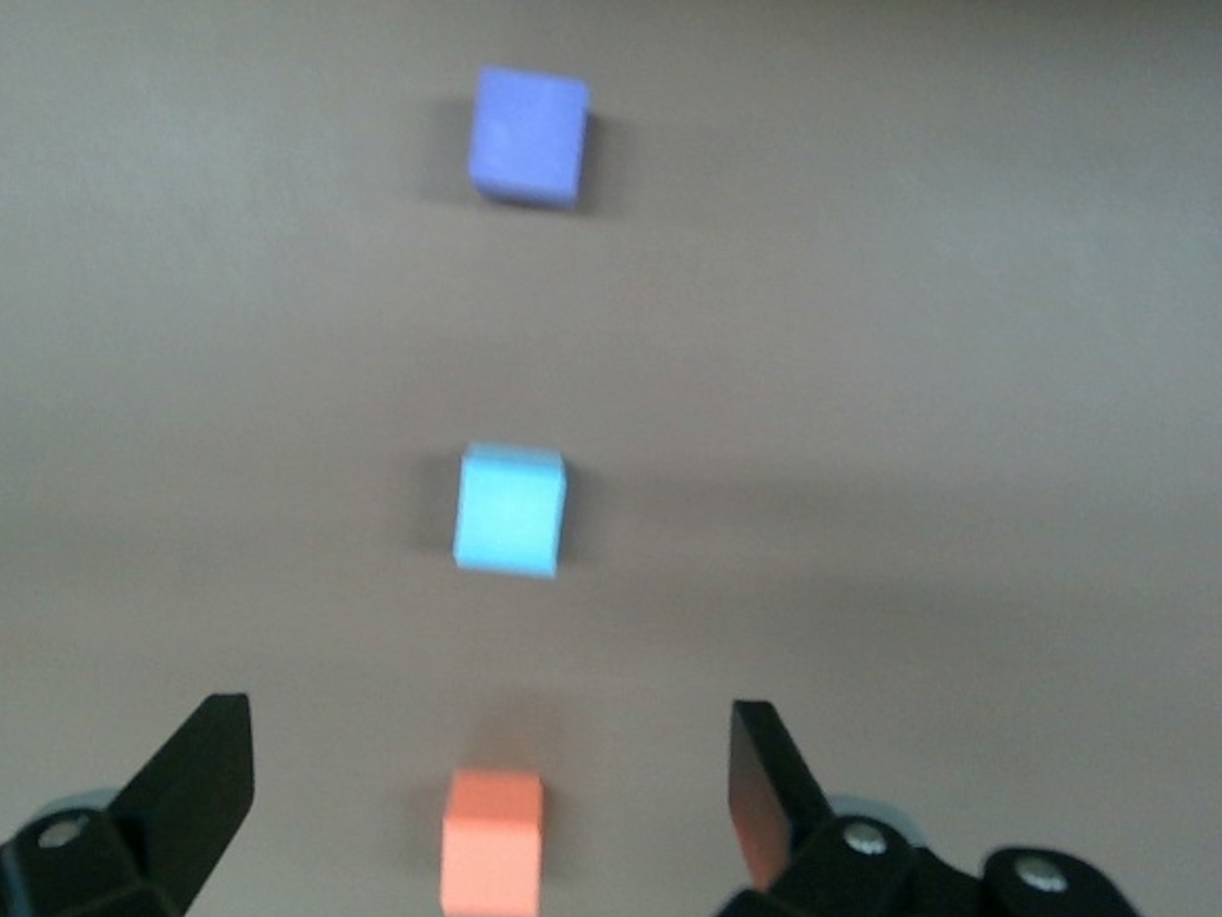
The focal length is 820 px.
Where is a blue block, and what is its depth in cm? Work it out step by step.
Pixel: (527, 152)
Opposite edges: (521, 200), (535, 75)
Size in the image = √((535 − 521)² + (200 − 75)²) = 126 px
Physical size ≈ 6.8 cm
Depth = focal length × physical size / size in the image = 820 × 6.8 / 126 = 44.3 cm
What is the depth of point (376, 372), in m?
0.530
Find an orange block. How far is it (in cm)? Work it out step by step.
Pixel: (494, 812)
Opposite edges: (444, 844), (541, 847)
Size in the image = √((541 − 444)² + (847 − 844)²) = 97 px
Physical size ≈ 6.1 cm
Depth = focal length × physical size / size in the image = 820 × 6.1 / 97 = 51.6 cm
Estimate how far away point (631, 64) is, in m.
0.505
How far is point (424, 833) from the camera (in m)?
0.577
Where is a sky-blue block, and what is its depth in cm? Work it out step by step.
Pixel: (513, 490)
Opposite edges: (459, 504), (562, 515)
Size in the image = √((562 − 459)² + (515 − 504)²) = 104 px
Physical size ≈ 6.1 cm
Depth = focal length × physical size / size in the image = 820 × 6.1 / 104 = 48.1 cm
